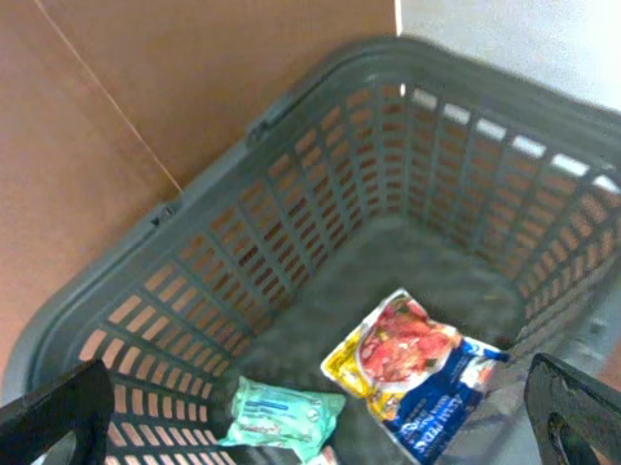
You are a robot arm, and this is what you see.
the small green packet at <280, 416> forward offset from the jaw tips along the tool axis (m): 0.238
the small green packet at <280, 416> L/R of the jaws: left
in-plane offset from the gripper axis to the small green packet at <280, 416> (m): left 0.043, then down 0.292
